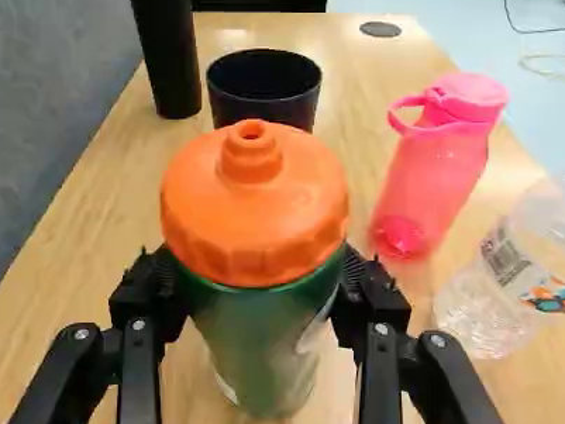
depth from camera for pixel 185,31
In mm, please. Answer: 418
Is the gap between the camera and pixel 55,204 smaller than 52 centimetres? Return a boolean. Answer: True
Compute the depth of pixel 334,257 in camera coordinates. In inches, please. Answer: 4.7
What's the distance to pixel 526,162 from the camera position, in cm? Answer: 45.0
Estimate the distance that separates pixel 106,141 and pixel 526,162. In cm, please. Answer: 56.2
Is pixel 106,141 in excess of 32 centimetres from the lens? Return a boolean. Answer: True
